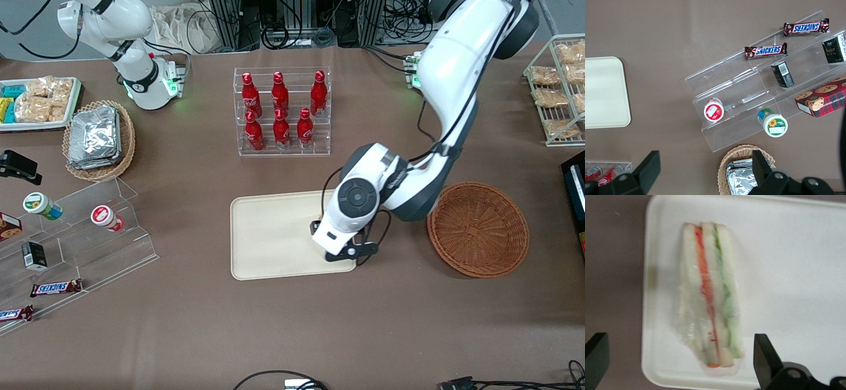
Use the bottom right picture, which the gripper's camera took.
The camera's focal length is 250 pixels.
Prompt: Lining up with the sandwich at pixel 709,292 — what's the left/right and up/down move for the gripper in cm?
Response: 2.0 cm right and 0.7 cm up.

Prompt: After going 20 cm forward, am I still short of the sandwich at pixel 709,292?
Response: No

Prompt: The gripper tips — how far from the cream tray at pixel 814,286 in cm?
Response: Close to 20.7 cm.

